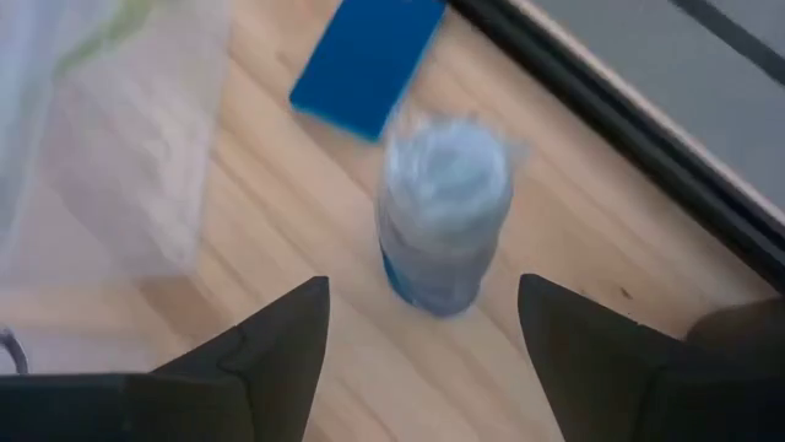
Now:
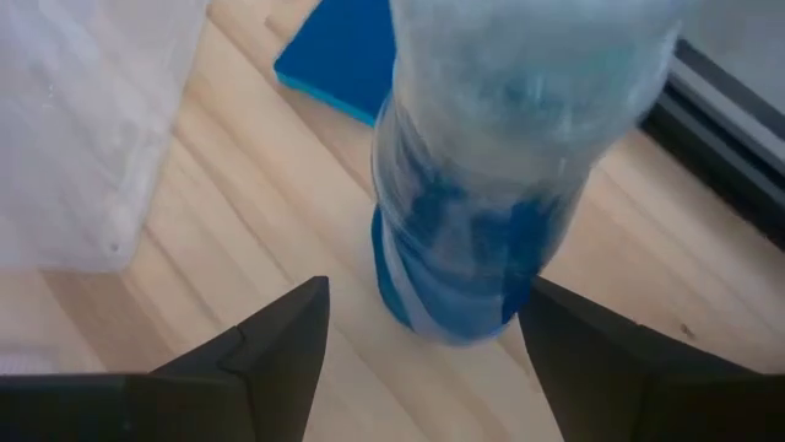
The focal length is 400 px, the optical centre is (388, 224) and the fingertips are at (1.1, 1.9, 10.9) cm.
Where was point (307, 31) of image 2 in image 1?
[313, 67]
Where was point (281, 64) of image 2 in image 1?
[295, 97]
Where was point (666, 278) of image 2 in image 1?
[601, 246]
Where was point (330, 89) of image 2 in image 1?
[338, 117]
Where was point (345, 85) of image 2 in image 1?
[348, 112]
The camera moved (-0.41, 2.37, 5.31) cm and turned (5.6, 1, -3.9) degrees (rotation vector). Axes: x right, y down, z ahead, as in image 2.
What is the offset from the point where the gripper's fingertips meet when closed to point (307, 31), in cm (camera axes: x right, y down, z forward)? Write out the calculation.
Same point in image 1: (313, 67)
Lens distortion: small
Without the rotation = (313, 67) rotated by (-5.6, -1, 3.9) degrees = (318, 105)
Disparity in y = 105 - 31 = 74 px
Pixels from centre = 105 - 224 = -119 px
Depth = (focal length * move down - pixels from centre * move ahead) / disparity = (400 * 2.37 - (-119) * 5.31) / 74 = (948 - (-631.89)) / 74 = 1579.89 / 74 = 21.3 cm
Right of the camera = (x - centre x) * depth / focal length = (307 - 388) * 21.3 / 400 = -4.3 cm
Down from the camera = (y - centre y) * depth / focal length = (31 - 224) * 21.3 / 400 = -10.3 cm
Offset = (right, down, depth) - fingertips = (-4.3, -10.3, 21.3) - (1.1, 1.9, 10.9) = (-5.4, -12.2, 10.4) cm
Between the fingers? no
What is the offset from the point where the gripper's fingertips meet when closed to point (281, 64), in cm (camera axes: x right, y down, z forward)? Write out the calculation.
Same point in image 1: (295, 97)
Lens distortion: small
Without the rotation = (295, 97) rotated by (-5.6, -1, 3.9) degrees = (298, 132)
Disparity in y = 132 - 64 = 68 px
Pixels from centre = 132 - 224 = -92 px
Depth = (focal length * move down - pixels from centre * move ahead) / disparity = (400 * 2.37 - (-92) * 5.31) / 68 = (948 - (-488.52)) / 68 = 1436.52 / 68 = 21.1 cm
Right of the camera = (x - centre x) * depth / focal length = (281 - 388) * 21.1 / 400 = -5.6 cm
Down from the camera = (y - centre y) * depth / focal length = (64 - 224) * 21.1 / 400 = -8.4 cm
Offset = (right, down, depth) - fingertips = (-5.6, -8.4, 21.1) - (1.1, 1.9, 10.9) = (-6.7, -10.3, 10.2) cm
Between the fingers? no
